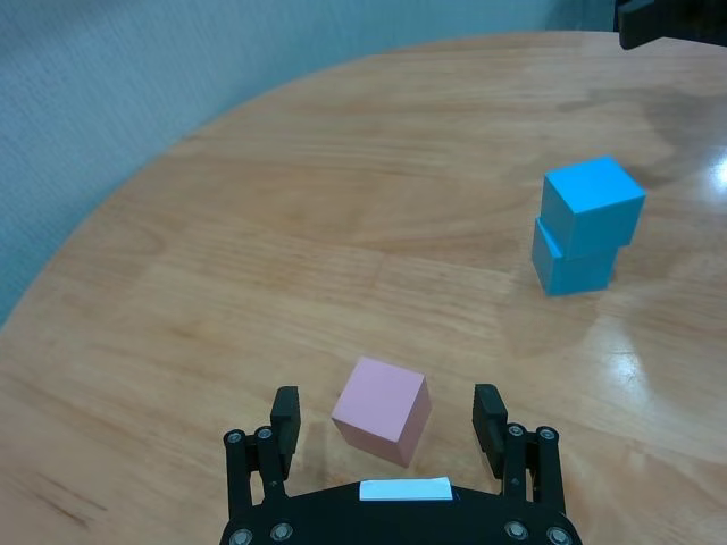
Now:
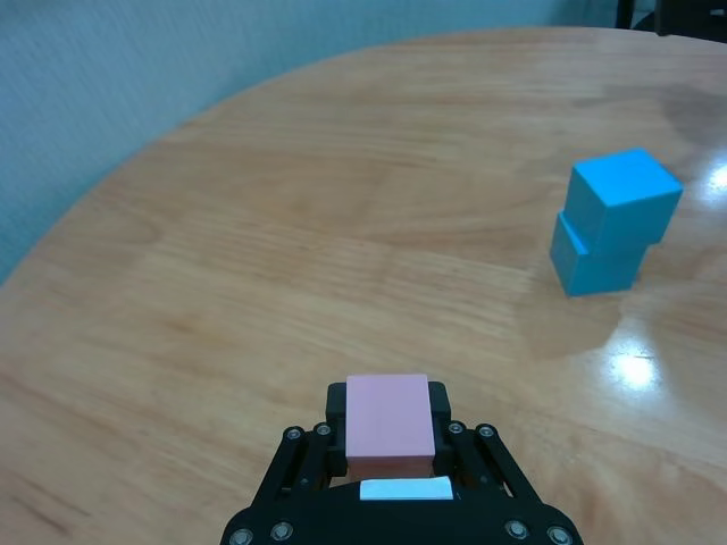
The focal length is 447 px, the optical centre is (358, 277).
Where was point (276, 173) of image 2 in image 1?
[274, 184]
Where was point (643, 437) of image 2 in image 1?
[613, 428]
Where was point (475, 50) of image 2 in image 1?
[465, 57]
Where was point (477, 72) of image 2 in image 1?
[467, 79]
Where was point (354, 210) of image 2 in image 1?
[348, 218]
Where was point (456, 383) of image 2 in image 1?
[440, 380]
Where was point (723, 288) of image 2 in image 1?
[694, 286]
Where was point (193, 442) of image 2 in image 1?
[198, 440]
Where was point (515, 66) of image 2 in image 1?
[503, 72]
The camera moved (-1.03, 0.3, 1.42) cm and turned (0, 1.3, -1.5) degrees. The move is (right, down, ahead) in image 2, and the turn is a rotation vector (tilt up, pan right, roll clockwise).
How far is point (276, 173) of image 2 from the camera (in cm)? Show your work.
Match in image 1: (274, 184)
Lens distortion: small
Without the rotation = (274, 184) rotated by (0, -1.3, 1.5) degrees = (266, 181)
Disparity in x = 266 - 276 = -10 px
Pixels from centre = 266 - 358 = -92 px
Depth = (focal length * move right - pixels from centre * move ahead) / disparity = (447 * (-1.03) - (-92) * 1.42) / (-10) = (-460.41 - (-130.64)) / (-10) = -329.77 / (-10) = 33.0 cm
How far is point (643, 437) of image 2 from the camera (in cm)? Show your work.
Match in image 1: (613, 428)
Lens distortion: small
Without the rotation = (613, 428) rotated by (0, -1.3, 1.5) degrees = (596, 433)
Disparity in x = 596 - 643 = -47 px
Pixels from centre = 596 - 358 = 238 px
Depth = (focal length * move right - pixels from centre * move ahead) / disparity = (447 * (-1.03) - 238 * 1.42) / (-47) = (-460.41 - 337.96) / (-47) = -798.37 / (-47) = 17.0 cm
